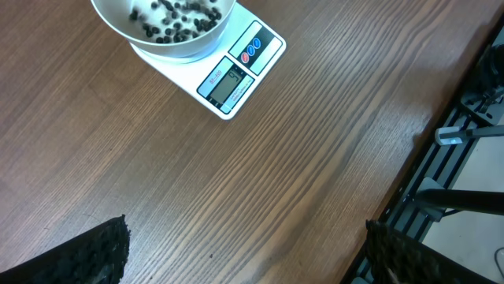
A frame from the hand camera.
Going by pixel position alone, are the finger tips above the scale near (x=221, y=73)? no
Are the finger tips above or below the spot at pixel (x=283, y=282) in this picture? above
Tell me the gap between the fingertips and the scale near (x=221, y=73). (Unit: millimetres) 297 millimetres
